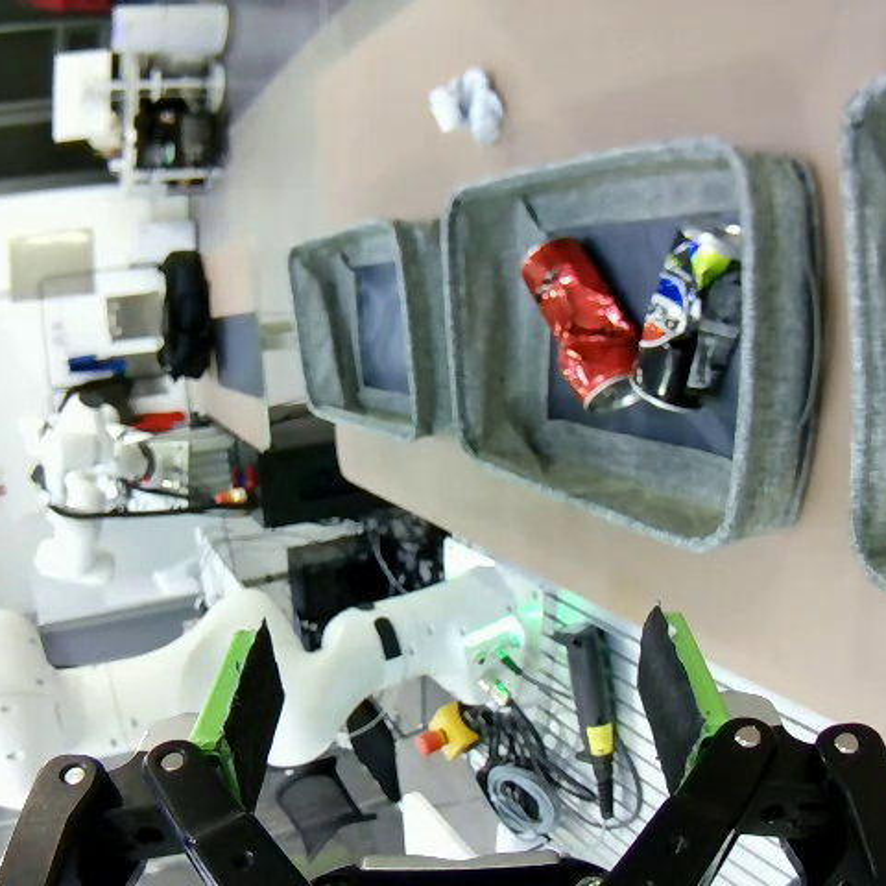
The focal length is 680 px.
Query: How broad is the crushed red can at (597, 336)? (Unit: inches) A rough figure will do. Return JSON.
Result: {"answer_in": 2}
